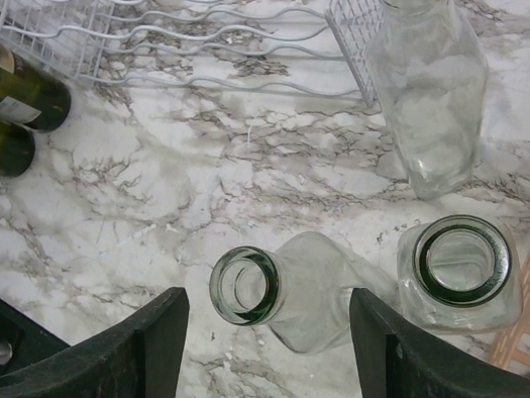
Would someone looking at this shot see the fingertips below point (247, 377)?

no

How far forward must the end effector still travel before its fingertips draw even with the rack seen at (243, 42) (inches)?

~15.8 inches

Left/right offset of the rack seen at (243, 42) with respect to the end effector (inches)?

left by 1.6 inches

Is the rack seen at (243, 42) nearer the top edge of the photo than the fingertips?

yes

